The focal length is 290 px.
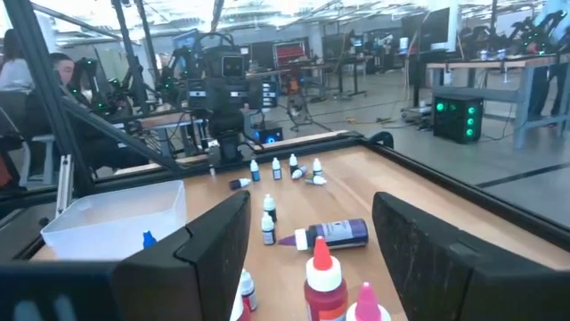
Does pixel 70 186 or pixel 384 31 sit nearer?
pixel 70 186

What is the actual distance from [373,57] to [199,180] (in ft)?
15.651

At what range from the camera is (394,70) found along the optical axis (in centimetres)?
471.8

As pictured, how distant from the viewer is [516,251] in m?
0.349

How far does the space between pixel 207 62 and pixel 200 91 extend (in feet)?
0.278

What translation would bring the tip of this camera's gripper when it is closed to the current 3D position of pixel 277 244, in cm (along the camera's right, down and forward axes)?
(-2.1, 10.8, 31.3)

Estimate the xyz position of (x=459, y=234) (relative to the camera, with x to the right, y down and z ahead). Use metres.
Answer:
(0.043, 0.018, 0.070)

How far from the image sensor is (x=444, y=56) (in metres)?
3.682

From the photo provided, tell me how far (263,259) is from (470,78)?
3994mm

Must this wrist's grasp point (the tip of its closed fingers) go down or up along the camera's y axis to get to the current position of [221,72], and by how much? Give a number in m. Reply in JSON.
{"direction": "up", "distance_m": 0.198}

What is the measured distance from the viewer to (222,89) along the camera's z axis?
0.571m

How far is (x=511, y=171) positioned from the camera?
7.778ft

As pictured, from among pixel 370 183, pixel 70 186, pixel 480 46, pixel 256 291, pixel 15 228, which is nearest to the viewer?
pixel 256 291

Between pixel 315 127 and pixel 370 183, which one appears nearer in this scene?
pixel 370 183

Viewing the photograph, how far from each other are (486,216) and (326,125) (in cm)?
367.6

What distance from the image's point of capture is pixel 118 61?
330.7 cm

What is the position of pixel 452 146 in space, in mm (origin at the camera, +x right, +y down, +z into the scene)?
(1831, -133, 3104)

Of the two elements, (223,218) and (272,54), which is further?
(272,54)

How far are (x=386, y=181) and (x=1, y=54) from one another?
2.969m

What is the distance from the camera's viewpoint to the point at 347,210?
488 mm

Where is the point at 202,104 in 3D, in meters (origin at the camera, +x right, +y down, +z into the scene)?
(-0.163, -0.107, 0.570)

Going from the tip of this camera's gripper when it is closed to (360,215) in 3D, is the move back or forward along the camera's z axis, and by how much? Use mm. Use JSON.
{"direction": "forward", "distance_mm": 359}

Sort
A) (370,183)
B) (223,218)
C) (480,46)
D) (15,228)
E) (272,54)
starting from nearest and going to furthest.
(223,218)
(370,183)
(15,228)
(480,46)
(272,54)

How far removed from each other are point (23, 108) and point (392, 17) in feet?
15.930

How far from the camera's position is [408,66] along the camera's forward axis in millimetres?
4054

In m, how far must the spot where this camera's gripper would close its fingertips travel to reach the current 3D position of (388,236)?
0.030

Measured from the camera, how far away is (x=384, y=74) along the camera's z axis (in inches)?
190.09
